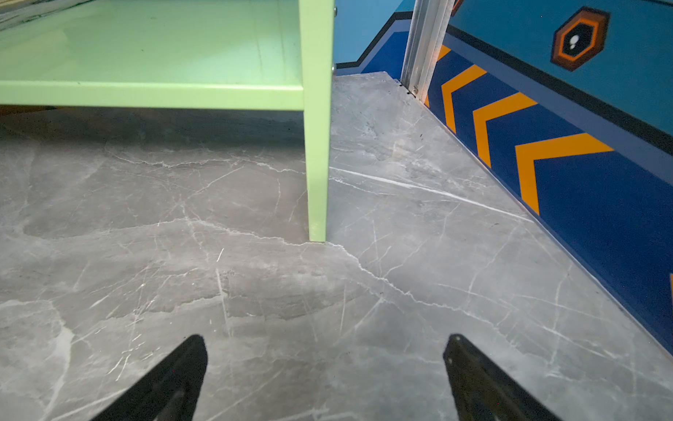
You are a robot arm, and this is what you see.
Prompt: how far away is the spot at x=468, y=118 from the camera in this shot
A rough figure will do. Don't use digits.
Response: Thirty-seven centimetres.

Prompt: Report the depth value at the spot at x=542, y=283. A rough figure will do. Don't use digits.
Response: Nineteen centimetres.

Prompt: What's the depth of the spot at x=145, y=294 in this frame? A rough figure will do. Don't use digits.
Response: Eighteen centimetres.

